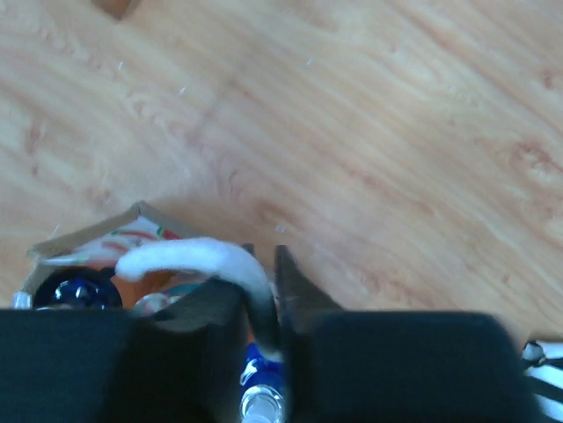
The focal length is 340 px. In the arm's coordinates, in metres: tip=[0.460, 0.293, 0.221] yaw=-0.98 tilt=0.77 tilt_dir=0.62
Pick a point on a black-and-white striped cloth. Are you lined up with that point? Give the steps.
Black-and-white striped cloth: at (542, 357)
Going straight down, the gripper lands at: (264, 254)
Offset right in the picture ≈ 0.274 m
Offset up in the picture ≈ -0.149 m
Picture right, in the arm's axes = (cos(yaw), sin(yaw)) = (cos(-0.98), sin(-0.98)) = (0.557, -0.830)
Picture up, in the arm's axes = (-sin(yaw), cos(yaw)) = (0.830, 0.557)
Move = offset right × picture right + offset up × picture up = 0.274 × (0.557, -0.830) + (-0.149) × (0.830, 0.557) = (0.029, -0.310) m
Target = tip + move = (0.460, 0.293) + (0.029, -0.310) = (0.489, -0.017) m
Length of the move = √(0.029² + (-0.310)²) = 0.311 m
Lined up (within 0.02 m)? 0.311 ≥ 0.02, so no
